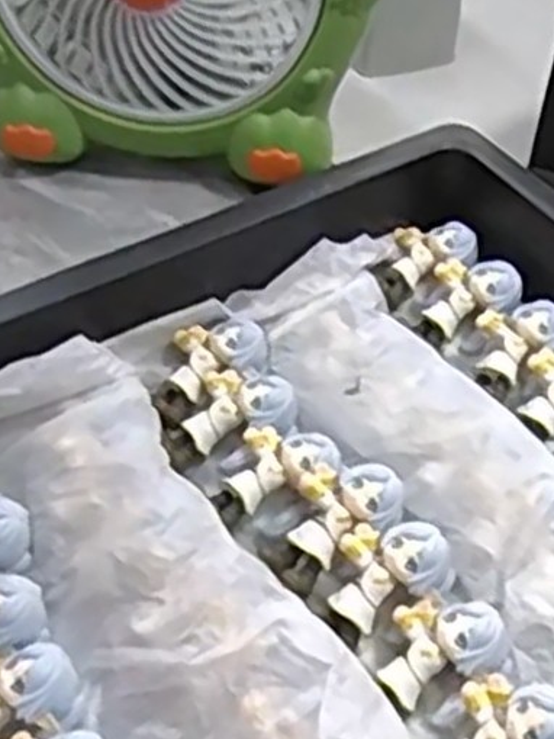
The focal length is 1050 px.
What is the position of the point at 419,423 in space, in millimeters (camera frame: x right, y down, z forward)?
(61, 23, 447)

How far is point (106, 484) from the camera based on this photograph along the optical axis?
419mm

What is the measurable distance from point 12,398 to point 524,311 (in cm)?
23.5

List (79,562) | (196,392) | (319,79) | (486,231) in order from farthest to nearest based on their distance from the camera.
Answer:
(319,79), (486,231), (196,392), (79,562)

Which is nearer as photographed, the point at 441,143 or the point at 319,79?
the point at 441,143

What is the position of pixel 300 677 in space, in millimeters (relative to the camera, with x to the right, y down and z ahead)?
(8, 106, 367)

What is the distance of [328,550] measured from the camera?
409mm

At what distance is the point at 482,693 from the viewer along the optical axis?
0.37 meters

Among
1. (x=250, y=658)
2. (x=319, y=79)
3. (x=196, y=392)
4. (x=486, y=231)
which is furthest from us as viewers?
(x=319, y=79)

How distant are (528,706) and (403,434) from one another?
0.412ft

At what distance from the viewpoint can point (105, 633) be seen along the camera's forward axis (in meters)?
0.40

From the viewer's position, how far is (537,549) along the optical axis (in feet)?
1.35

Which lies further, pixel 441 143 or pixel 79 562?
pixel 441 143

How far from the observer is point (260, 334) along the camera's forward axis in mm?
479

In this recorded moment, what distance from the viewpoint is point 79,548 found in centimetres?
41.3

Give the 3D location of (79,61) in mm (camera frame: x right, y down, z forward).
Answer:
(-119, -185, 630)

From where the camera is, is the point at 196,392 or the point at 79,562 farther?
the point at 196,392

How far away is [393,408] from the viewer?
45.2cm

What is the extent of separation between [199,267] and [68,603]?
160mm

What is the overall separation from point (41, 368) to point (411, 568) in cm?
17.2

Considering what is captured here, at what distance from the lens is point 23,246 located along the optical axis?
0.61 metres

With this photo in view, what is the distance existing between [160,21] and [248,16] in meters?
0.05

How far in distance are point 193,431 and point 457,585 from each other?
12.7 cm
